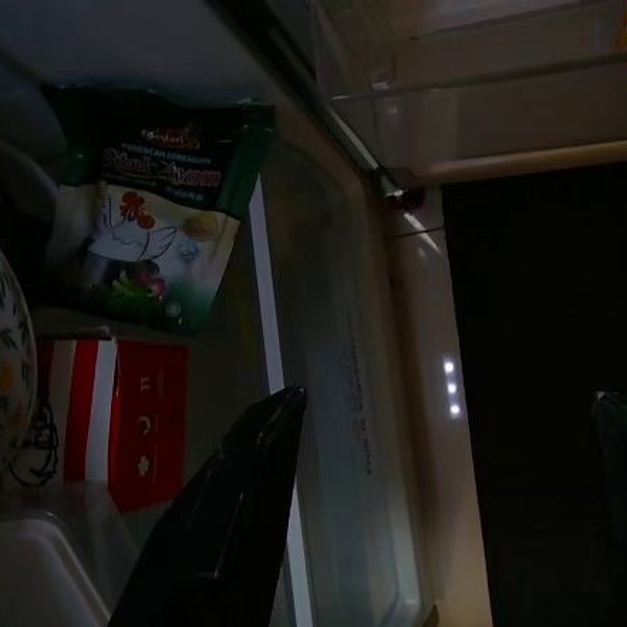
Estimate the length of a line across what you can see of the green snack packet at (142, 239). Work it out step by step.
True size ≈ 15.9 cm
Edge pixels: (132, 322), (160, 97)
Apparent size = sqrt((160 - 132)^2 + (322 - 97)^2) = 227 px
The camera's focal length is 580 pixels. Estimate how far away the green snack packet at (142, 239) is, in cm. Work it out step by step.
Distance = focal length * true size / apparent size = 580 * 15.9 / 227 = 40.6 cm
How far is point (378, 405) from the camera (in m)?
0.612
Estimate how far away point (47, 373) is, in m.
0.388
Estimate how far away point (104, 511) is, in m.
0.348
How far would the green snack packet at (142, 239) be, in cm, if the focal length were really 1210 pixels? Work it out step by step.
Distance = focal length * true size / apparent size = 1210 * 15.9 / 227 = 84.8 cm
